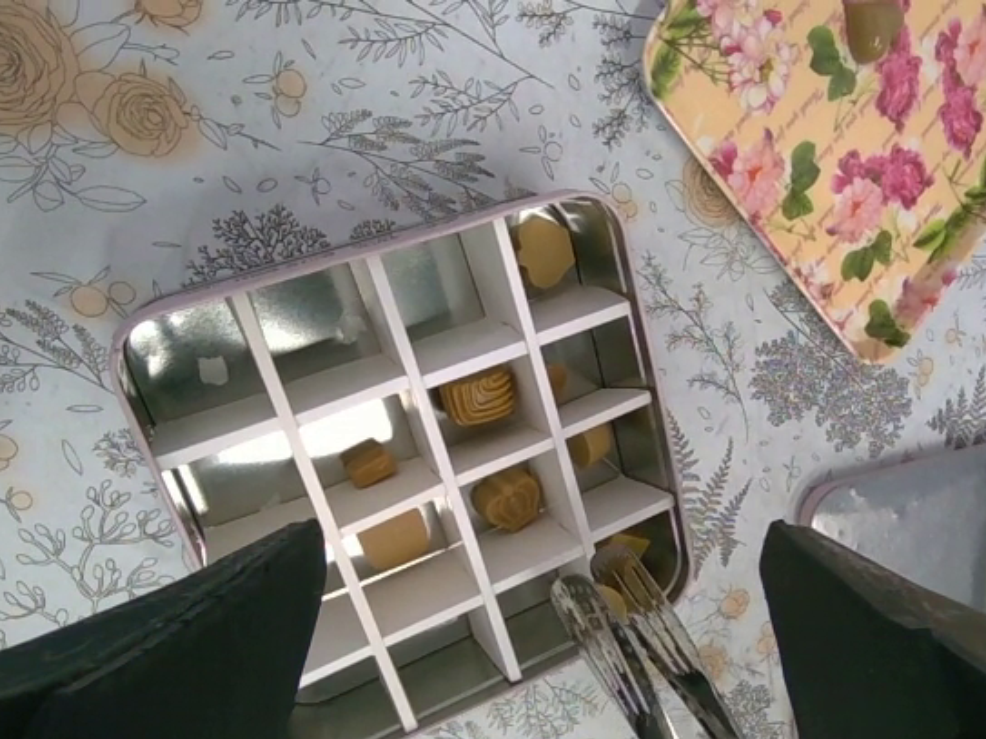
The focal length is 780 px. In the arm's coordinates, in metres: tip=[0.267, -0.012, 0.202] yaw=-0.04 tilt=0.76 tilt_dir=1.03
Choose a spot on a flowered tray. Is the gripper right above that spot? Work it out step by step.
Flowered tray: at (870, 158)
Spot straight below the gripper: (358, 397)
Error right in the picture ≈ 0.260 m
Error up in the picture ≈ 0.107 m
Picture right, in the arm's axes = (cos(yaw), sin(yaw)) = (cos(-0.04), sin(-0.04)) = (0.999, -0.040)
Picture up, in the arm's axes = (-sin(yaw), cos(yaw)) = (0.040, 0.999)
Move = error right * picture right + error up * picture up = 0.260 * (0.999, -0.040) + 0.107 * (0.040, 0.999) = (0.264, 0.096) m
New position = tip + move = (0.267, -0.012) + (0.264, 0.096) = (0.531, 0.084) m
Length of the move = sqrt(0.264^2 + 0.096^2) = 0.281 m
Lined up (within 0.02 m)? 0.281 >= 0.02, so no
